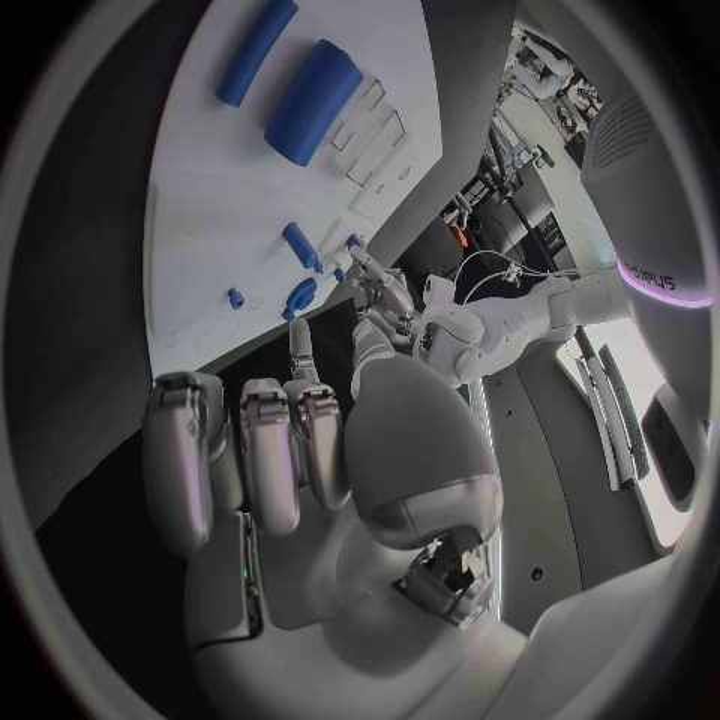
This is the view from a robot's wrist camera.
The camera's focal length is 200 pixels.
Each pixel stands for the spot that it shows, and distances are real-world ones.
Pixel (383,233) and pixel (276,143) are 404 mm apart.
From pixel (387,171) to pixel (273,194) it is 160 mm.
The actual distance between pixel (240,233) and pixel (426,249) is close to 1577 mm.
